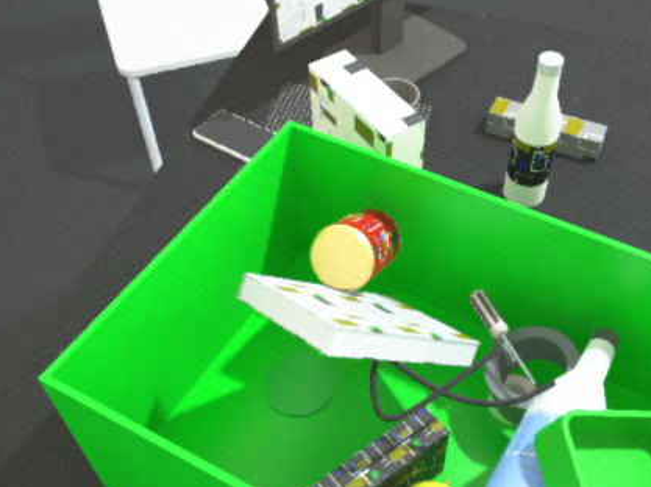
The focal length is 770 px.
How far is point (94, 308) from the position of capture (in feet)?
3.334

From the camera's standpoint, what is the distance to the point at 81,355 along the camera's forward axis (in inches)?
28.21

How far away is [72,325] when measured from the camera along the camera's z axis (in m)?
0.999

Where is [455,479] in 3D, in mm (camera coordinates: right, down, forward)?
(141, 258, 827)

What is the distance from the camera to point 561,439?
633mm

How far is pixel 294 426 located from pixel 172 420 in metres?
0.141

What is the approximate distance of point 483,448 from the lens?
85.0 cm

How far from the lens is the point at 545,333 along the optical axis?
847mm

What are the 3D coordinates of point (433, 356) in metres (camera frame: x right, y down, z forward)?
(0.109, 0.114, 0.769)

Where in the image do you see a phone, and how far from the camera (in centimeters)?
(234,135), 122.2 centimeters

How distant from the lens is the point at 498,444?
852 millimetres

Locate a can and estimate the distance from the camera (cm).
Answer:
(355, 248), 81.9 cm

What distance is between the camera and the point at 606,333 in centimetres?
80.6
